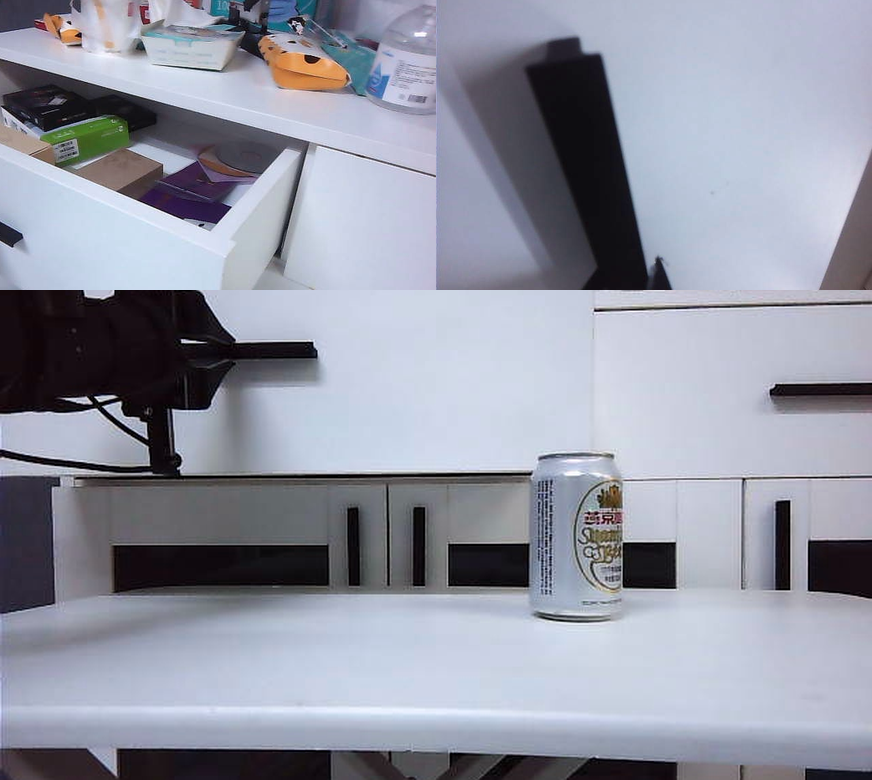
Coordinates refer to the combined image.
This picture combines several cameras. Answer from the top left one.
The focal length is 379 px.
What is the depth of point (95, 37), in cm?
56.7
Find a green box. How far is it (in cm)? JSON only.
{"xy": [89, 139], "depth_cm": 58.7}
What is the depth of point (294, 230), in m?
0.45
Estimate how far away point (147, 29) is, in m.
0.54
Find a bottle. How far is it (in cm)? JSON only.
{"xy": [406, 61], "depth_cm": 39.6}
